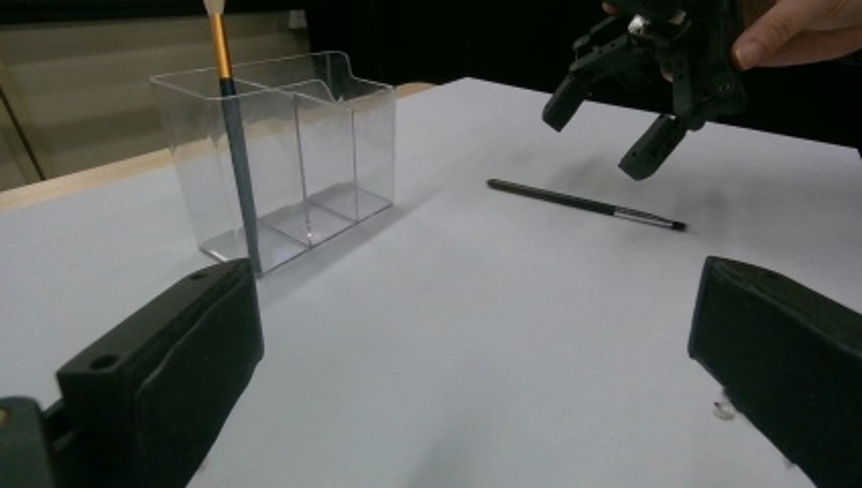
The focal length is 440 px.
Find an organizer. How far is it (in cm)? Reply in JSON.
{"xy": [310, 114], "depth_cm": 23.6}
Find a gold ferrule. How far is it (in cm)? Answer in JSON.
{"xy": [220, 39], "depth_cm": 24.1}
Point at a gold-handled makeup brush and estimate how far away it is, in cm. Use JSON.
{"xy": [247, 198], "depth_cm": 22.4}
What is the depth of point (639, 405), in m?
0.187
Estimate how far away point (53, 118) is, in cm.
119.4
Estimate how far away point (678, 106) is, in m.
0.259
